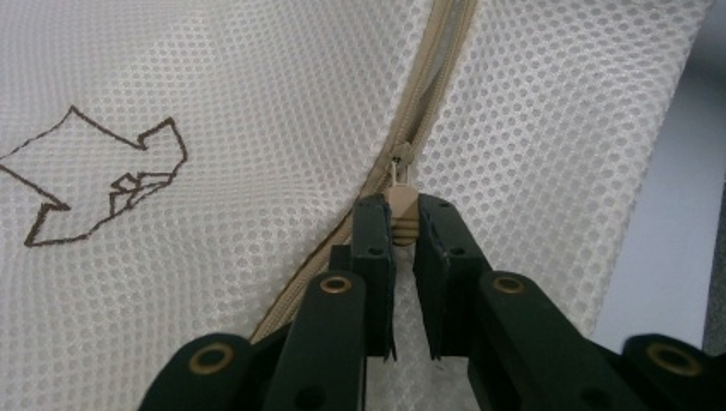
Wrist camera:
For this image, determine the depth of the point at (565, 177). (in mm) 119 millimeters.
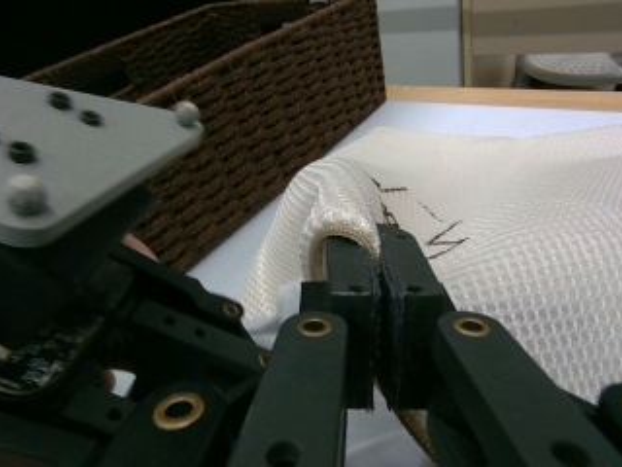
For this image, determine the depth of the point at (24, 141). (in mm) 70 millimeters.
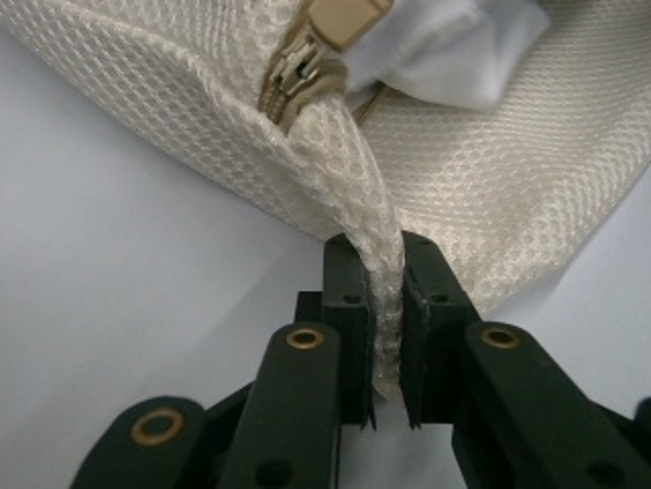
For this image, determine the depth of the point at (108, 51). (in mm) 106 millimeters.
